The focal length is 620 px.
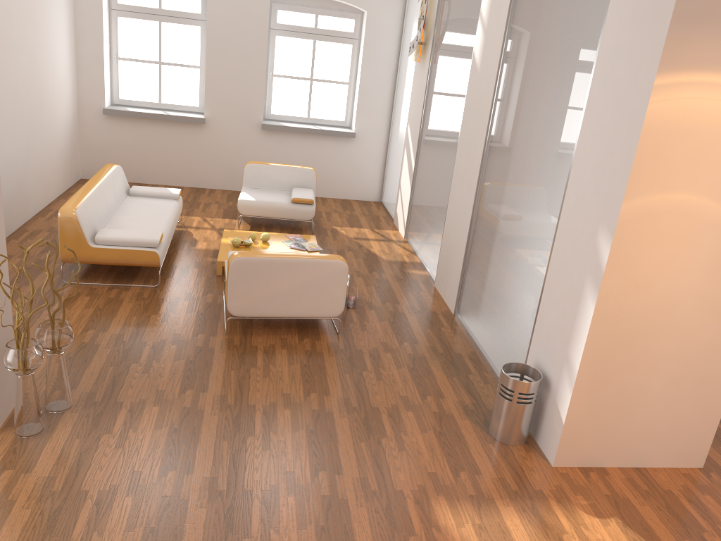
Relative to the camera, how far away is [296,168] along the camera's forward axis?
310 inches

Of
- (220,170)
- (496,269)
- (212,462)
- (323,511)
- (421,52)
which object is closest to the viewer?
(323,511)

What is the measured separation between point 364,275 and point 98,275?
8.27 ft

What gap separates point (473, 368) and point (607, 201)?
1.89 metres

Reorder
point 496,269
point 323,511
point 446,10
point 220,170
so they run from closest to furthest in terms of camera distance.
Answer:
point 323,511
point 496,269
point 446,10
point 220,170

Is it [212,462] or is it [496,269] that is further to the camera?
[496,269]

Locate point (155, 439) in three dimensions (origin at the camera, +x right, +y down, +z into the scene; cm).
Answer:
(-116, 96, 352)

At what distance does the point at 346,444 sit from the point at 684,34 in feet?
9.07

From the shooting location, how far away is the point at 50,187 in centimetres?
747

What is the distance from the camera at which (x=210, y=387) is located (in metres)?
4.10

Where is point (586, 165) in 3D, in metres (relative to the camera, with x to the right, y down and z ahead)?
(1.28, -0.59, 3.52)

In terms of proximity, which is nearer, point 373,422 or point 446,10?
point 373,422

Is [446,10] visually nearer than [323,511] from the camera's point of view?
No

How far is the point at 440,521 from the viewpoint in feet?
10.4

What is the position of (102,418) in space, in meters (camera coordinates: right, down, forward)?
(-1.51, 0.87, 3.65)

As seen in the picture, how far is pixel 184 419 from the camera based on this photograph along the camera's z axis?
12.3 feet

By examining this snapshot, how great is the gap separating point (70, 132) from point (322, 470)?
655 cm

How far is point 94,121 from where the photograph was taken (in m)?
8.49

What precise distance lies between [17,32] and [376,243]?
4.33m

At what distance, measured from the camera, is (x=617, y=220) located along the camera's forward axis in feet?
10.5

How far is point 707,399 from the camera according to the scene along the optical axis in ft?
12.1

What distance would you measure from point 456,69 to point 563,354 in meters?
3.47

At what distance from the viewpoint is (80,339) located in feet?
14.8
